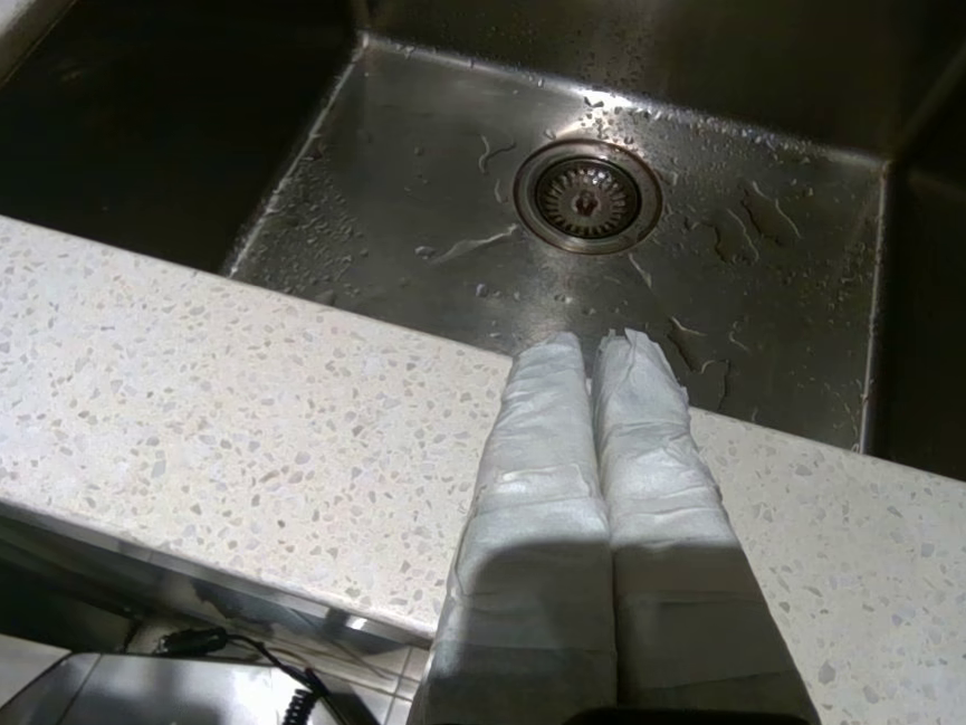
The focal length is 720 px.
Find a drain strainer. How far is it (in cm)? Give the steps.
Location: (587, 193)
Edge pixels: (515, 196), (659, 196)
Size in the image = 659 - 515 = 144 px
True size ≈ 11.8 cm
Distance = focal length × true size / size in the image = 720 × 11.8 / 144 = 59.0 cm
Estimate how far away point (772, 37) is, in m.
0.553
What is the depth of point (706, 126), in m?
0.617
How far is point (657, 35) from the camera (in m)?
0.576
